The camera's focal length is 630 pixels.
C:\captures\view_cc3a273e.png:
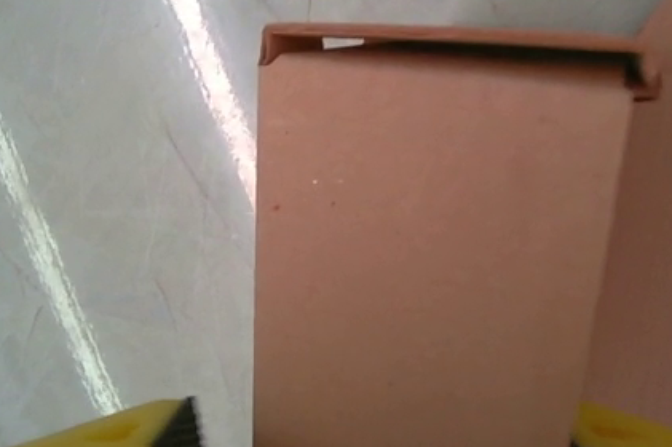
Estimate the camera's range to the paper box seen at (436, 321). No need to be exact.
About 0.07 m
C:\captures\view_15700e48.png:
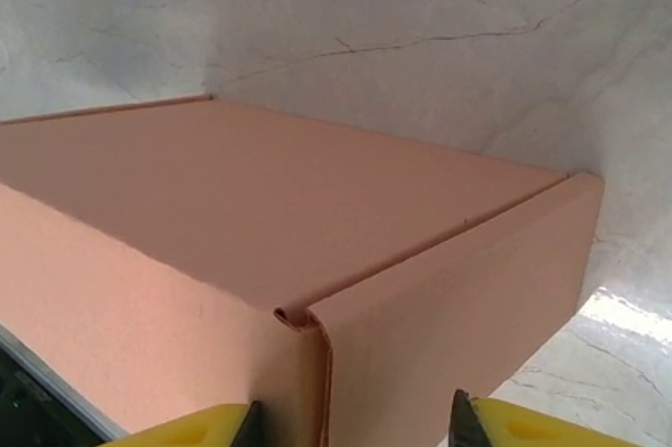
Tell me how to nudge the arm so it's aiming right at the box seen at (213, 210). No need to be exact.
Left 0.03 m, up 0.01 m
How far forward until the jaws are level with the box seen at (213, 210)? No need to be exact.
About 0.05 m
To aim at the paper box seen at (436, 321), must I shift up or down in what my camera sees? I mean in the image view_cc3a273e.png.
Up
